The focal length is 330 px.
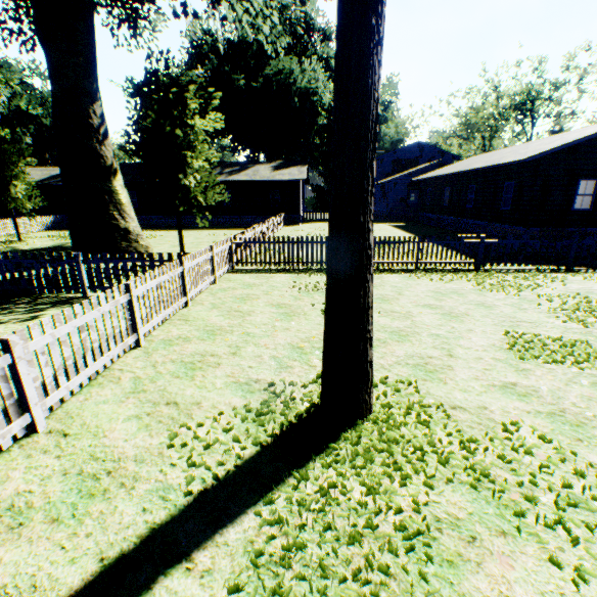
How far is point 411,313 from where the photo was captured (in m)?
8.13

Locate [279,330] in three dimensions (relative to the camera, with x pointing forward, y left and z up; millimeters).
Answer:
(7206, 411, -722)

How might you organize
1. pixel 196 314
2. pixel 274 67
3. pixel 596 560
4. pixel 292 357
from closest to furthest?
pixel 596 560 → pixel 292 357 → pixel 196 314 → pixel 274 67

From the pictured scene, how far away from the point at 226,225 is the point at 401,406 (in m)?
33.3

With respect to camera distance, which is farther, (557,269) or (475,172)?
(475,172)

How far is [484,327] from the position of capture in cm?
716

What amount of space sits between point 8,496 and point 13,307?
7880mm

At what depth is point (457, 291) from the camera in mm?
9911

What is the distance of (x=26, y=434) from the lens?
412 cm

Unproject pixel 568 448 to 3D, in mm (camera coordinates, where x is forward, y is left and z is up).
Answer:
(3655, -3130, -1737)

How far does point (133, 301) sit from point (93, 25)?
50.6 ft

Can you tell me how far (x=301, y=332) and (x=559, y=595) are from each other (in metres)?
5.33

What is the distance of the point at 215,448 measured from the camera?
3810 millimetres

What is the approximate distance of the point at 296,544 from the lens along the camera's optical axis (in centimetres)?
264

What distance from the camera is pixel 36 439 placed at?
404cm

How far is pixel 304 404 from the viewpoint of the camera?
4.45 metres

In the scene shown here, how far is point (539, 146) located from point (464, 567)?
23.6 meters

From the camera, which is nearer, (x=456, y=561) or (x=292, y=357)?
(x=456, y=561)

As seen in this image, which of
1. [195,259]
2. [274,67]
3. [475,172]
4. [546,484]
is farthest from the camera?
[274,67]

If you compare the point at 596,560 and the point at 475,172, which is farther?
the point at 475,172

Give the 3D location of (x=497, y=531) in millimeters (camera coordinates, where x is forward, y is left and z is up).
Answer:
(2754, -1738, -2035)

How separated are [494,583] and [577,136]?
870 inches

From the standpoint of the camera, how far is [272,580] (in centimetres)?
245
